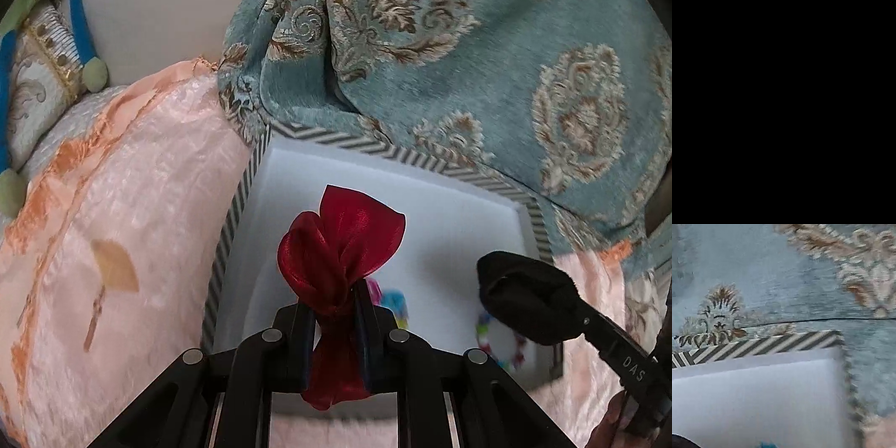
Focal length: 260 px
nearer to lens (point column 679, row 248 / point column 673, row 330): Point column 679, row 248.
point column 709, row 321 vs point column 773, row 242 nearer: Point column 773, row 242.
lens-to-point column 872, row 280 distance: 244 mm.
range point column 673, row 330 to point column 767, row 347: 134 mm.
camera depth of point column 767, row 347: 248 mm.
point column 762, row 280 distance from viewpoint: 265 mm.
